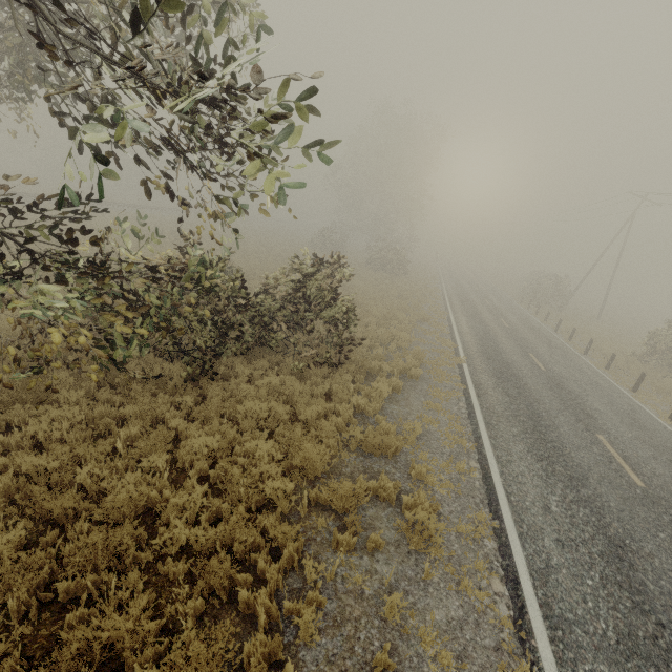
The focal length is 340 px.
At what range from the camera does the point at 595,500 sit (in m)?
7.29

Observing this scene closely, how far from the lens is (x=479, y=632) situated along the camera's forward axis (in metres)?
4.57

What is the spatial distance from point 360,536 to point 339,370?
542 centimetres

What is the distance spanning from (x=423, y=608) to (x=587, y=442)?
7719mm

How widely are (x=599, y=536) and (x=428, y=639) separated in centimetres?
436

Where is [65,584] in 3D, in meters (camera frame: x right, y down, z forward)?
(-3.27, 3.00, 4.06)

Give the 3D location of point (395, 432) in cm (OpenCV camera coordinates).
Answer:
(140, 226, 792)

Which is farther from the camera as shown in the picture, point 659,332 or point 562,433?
point 659,332

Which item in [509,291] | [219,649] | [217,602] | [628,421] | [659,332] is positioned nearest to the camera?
[219,649]

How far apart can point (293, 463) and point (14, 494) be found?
430 centimetres

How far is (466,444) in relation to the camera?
869 cm

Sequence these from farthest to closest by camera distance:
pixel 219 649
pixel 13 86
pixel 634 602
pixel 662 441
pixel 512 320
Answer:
pixel 512 320
pixel 662 441
pixel 13 86
pixel 634 602
pixel 219 649

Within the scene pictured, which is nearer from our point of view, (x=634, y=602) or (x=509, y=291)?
(x=634, y=602)

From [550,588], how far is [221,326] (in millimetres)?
8141

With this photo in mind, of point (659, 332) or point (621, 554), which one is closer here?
point (621, 554)

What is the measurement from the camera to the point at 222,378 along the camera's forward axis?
959 centimetres

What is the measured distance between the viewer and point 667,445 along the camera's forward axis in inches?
417

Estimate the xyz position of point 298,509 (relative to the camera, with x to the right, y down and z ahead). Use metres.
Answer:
(-0.63, 2.93, 5.66)

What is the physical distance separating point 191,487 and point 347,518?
2688 mm

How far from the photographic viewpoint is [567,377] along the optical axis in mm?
14688

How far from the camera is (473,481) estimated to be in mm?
7426

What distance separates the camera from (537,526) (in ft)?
20.7
